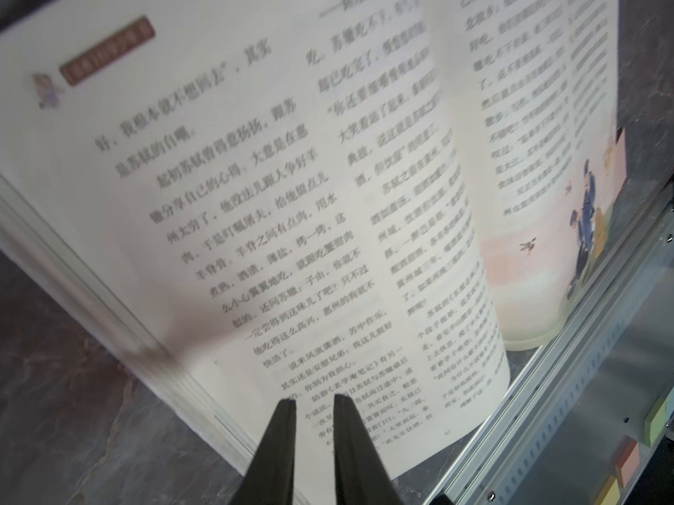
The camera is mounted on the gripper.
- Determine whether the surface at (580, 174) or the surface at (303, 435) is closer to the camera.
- The surface at (303, 435)
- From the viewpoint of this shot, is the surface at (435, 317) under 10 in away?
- Yes
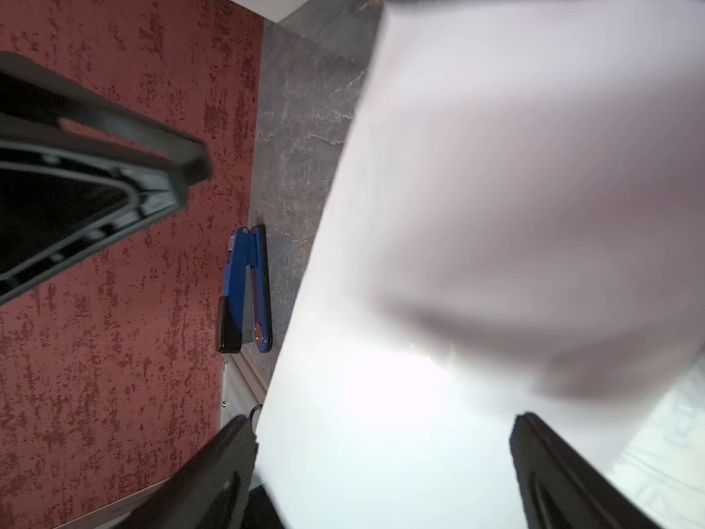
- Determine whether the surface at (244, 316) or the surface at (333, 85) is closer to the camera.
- The surface at (333, 85)
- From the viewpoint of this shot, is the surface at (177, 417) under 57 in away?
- Yes
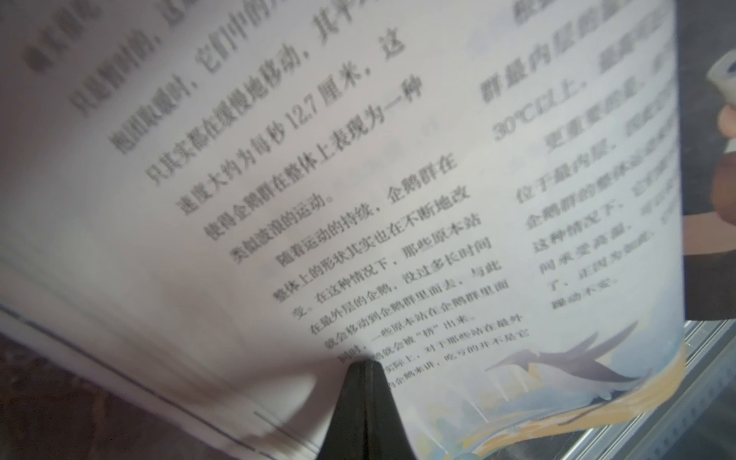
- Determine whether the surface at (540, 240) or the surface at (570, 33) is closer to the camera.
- The surface at (570, 33)
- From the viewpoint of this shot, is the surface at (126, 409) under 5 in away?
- Yes
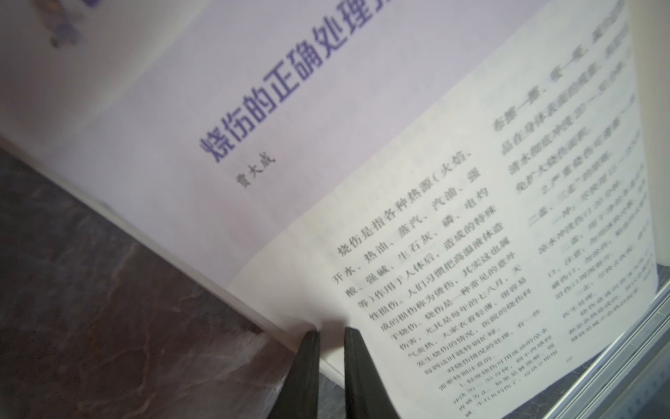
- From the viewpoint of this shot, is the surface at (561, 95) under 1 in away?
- No
